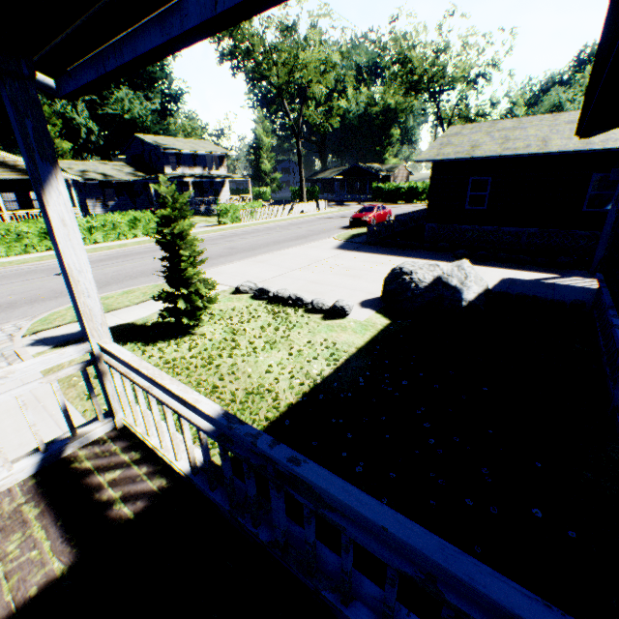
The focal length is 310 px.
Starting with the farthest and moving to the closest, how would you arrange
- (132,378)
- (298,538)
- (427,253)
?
(427,253) > (132,378) > (298,538)

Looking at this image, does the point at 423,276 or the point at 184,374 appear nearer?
the point at 184,374

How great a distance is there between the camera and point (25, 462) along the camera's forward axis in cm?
296

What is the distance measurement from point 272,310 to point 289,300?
2.58 ft

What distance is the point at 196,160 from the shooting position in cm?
4394

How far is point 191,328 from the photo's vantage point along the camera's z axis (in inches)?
325

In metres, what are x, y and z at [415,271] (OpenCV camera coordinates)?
(3.06, -1.10, 8.94)

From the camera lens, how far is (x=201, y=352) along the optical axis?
701 cm

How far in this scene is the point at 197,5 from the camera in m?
1.69

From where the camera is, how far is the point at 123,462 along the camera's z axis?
3080 millimetres

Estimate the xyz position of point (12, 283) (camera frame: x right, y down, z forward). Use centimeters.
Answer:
(-1234, -106, 1284)

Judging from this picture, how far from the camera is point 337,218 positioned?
108 feet

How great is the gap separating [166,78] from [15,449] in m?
66.6

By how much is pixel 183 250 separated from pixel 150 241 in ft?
54.1

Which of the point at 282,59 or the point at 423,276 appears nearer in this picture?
the point at 423,276

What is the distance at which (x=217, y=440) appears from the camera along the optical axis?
7.22ft

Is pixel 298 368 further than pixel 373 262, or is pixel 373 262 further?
pixel 373 262

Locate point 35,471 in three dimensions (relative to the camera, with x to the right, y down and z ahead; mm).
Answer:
(-2660, 1571, 3002)

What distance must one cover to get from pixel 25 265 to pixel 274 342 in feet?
53.7

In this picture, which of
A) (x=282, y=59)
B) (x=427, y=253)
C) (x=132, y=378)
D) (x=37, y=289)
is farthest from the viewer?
(x=282, y=59)

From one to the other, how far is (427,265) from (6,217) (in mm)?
32021

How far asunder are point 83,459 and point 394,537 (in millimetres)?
3227

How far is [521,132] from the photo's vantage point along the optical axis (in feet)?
53.5
